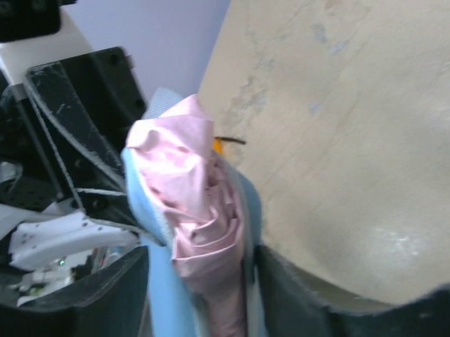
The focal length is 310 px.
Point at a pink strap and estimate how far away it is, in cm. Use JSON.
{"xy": [186, 186], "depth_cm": 10.5}
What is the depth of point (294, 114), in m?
0.390
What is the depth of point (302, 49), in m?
0.391
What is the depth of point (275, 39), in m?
0.445
